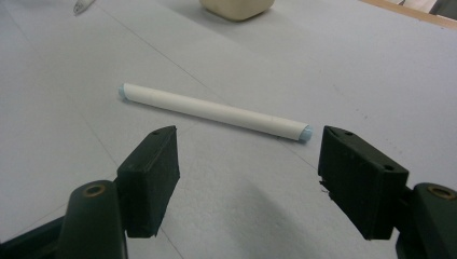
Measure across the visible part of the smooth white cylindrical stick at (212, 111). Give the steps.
Physical size ~ 14.6 cm
Opposite edges: (119, 90), (312, 134)
Apparent size = sqrt((312 - 119)**2 + (134 - 90)**2) = 198 px
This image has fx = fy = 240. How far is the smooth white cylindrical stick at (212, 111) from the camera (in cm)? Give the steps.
Depth = focal length * physical size / apparent size = 240 * 14.6 / 198 = 17.7 cm
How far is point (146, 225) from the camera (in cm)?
6.9
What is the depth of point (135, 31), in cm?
26.3
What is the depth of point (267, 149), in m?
0.161
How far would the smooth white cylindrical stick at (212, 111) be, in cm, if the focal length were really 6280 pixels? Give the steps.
Depth = focal length * physical size / apparent size = 6280 * 14.6 / 198 = 463.1 cm
